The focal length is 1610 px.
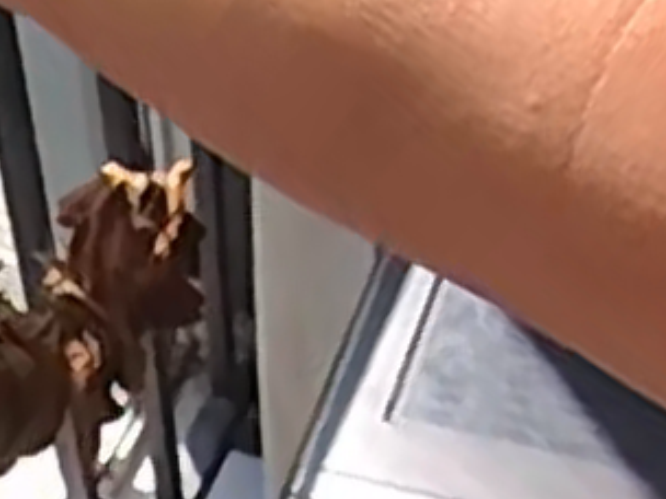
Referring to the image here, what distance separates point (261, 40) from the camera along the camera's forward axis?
30.4 cm

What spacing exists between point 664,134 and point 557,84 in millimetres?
20

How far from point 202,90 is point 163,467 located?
1016 millimetres

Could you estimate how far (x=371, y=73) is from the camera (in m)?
0.29

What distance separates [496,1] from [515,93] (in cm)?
1.6

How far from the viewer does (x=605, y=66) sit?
0.884 ft

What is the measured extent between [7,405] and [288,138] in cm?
52.3

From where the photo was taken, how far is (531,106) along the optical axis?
0.28 metres

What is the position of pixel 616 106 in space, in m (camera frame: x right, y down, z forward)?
(0.046, -0.023, 0.267)

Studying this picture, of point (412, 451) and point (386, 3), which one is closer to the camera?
point (386, 3)

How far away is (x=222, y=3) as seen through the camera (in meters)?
0.31

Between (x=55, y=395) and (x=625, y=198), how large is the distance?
58.1 cm

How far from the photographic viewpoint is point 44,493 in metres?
1.25

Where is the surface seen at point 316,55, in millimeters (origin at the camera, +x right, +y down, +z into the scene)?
(-3, -35, 299)

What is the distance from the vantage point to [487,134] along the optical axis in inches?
11.09

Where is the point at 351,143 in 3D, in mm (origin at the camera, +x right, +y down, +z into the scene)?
(3, -20, 302)

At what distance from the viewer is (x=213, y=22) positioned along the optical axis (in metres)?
0.31

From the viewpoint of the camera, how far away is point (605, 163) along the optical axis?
268 millimetres
